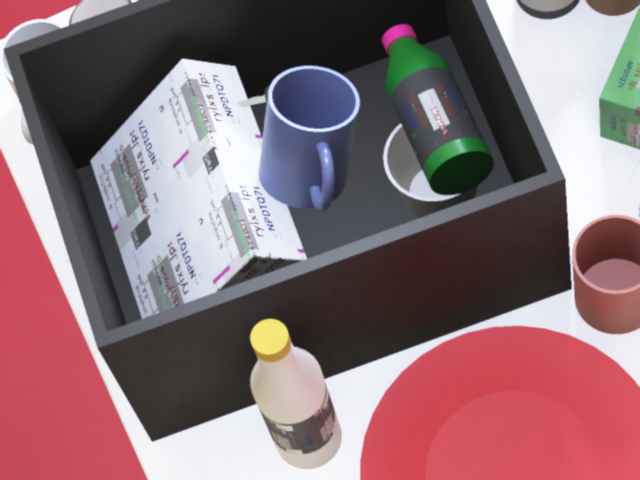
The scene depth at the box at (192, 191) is 6.2 feet.
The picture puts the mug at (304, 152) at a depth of 5.9 feet.
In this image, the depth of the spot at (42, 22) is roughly 6.6 feet.
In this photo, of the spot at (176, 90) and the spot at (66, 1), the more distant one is the spot at (66, 1).
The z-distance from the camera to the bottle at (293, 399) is 5.8 feet.
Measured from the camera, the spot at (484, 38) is 6.0 feet away.
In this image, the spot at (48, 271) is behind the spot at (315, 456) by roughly 2.8 feet.
